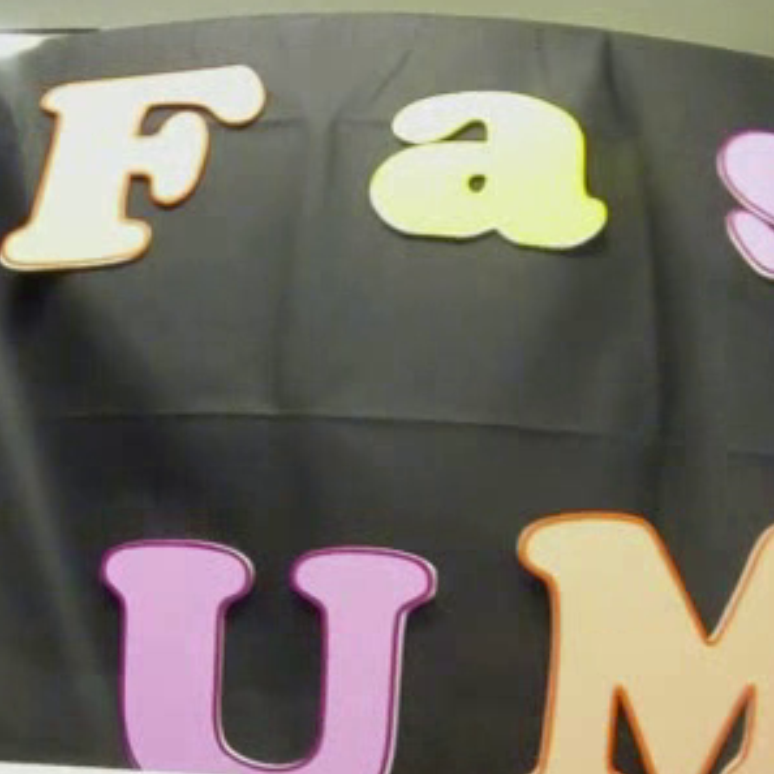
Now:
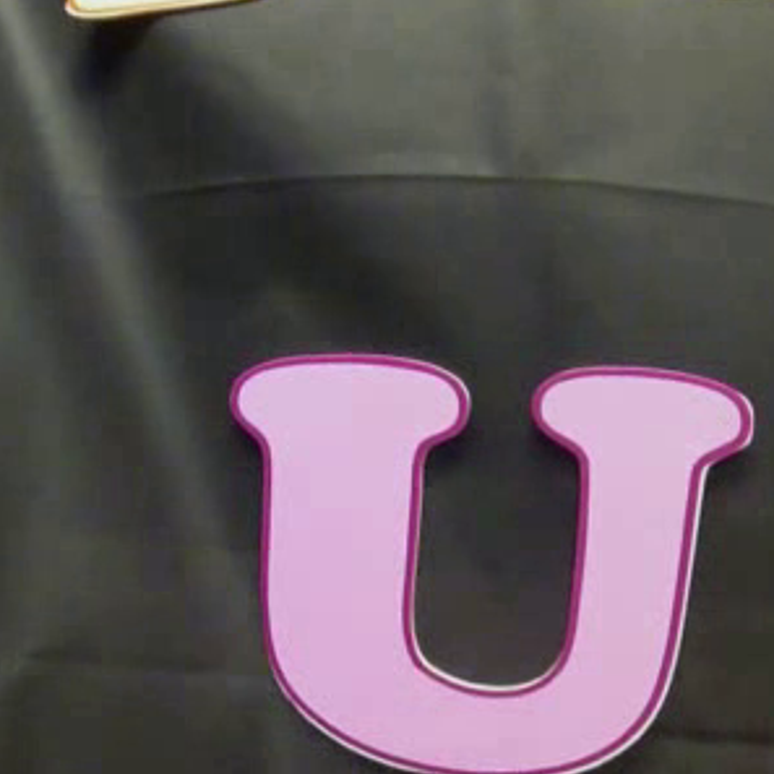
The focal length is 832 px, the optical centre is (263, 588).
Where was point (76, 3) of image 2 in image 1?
[6, 255]
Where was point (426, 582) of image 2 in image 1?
[225, 695]
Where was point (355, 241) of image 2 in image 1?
[184, 460]
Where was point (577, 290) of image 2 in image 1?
[324, 493]
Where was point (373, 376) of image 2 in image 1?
[191, 555]
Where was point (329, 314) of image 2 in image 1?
[165, 508]
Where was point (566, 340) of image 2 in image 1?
[315, 528]
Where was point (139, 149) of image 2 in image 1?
[45, 381]
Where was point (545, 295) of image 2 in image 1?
[303, 498]
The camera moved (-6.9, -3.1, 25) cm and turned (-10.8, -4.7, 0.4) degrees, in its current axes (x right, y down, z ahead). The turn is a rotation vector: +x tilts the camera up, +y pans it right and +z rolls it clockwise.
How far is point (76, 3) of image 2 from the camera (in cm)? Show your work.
In image 1: (6, 255)
Lens distortion: too large to triangulate
Depth by eye ≈ 50.1 cm
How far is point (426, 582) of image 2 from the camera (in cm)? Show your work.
In image 1: (225, 695)
Lens distortion: too large to triangulate
Depth by eye ≈ 48.2 cm
